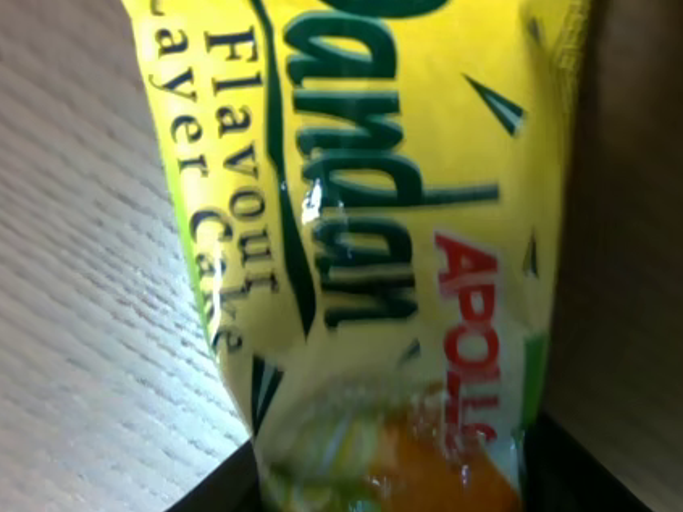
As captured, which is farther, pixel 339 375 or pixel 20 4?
pixel 20 4

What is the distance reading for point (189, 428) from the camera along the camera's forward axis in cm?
10.9

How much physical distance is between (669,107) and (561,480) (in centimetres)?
5.4

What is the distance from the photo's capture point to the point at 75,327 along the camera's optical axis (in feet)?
0.35

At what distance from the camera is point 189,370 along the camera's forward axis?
4.09 inches

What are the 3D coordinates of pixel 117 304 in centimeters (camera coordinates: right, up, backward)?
(-4.0, -0.9, -10.2)

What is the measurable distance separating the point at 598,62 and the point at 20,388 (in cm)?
12.3

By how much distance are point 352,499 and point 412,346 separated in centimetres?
2.1

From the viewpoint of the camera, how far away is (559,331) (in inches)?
3.35

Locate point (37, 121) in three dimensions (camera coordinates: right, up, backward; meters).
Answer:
(-0.049, 0.022, -0.092)

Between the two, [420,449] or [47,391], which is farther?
[47,391]

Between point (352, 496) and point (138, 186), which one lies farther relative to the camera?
point (138, 186)

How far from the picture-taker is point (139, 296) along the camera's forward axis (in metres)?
0.10

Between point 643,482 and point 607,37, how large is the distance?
80mm

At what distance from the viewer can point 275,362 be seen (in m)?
0.06

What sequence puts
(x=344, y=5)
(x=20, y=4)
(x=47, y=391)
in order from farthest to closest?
(x=47, y=391)
(x=20, y=4)
(x=344, y=5)

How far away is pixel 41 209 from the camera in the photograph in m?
0.10

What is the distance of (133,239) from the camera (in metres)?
0.10

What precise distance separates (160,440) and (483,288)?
0.08 m

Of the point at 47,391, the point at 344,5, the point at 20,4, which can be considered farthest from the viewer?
the point at 47,391

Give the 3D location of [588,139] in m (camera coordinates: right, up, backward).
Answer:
(0.037, 0.017, -0.073)

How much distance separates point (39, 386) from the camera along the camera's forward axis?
0.11 m

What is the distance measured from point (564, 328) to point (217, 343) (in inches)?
2.20
